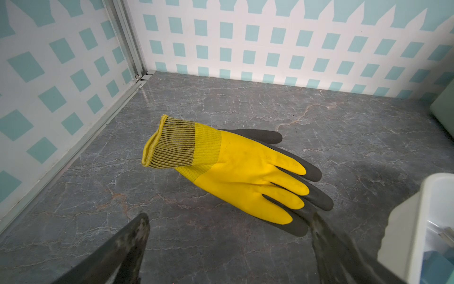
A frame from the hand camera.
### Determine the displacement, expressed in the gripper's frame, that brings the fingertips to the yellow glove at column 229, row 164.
0.1 cm right, then 3.0 cm down, then 10.4 cm forward.

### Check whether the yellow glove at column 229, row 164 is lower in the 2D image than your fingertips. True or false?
False.

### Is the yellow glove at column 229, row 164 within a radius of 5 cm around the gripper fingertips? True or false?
False.

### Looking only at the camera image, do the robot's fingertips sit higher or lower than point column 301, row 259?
Higher.

